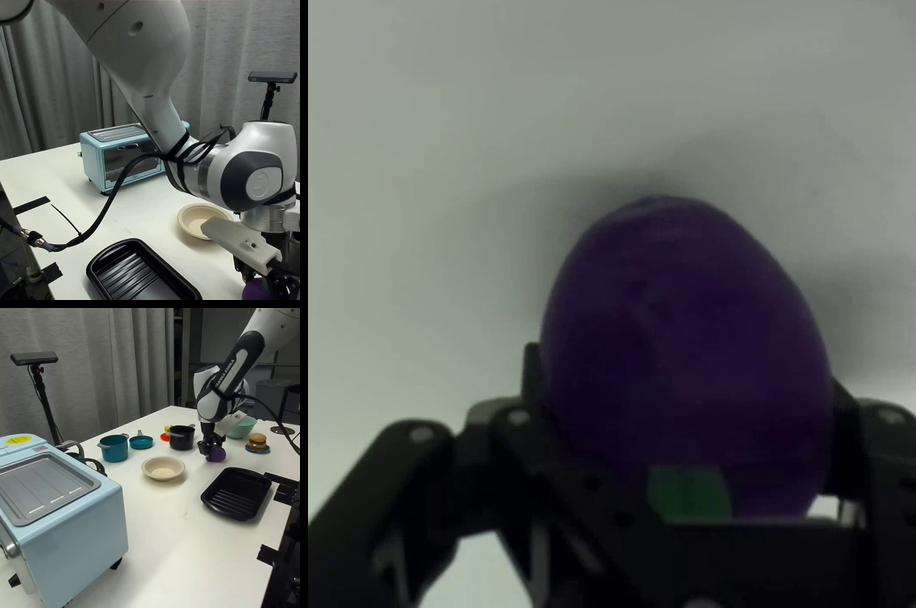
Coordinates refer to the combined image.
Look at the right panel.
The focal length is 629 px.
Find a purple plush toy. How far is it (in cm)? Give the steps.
Location: (683, 333)
Edges: (540, 358), (825, 358)
Apparent size = 825 − 540 = 285 px
Physical size ≈ 6.0 cm
Depth = focal length × physical size / apparent size = 629 × 6.0 / 285 = 13.2 cm
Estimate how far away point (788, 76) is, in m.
0.151
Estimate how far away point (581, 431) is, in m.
0.130
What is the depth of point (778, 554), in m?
0.090
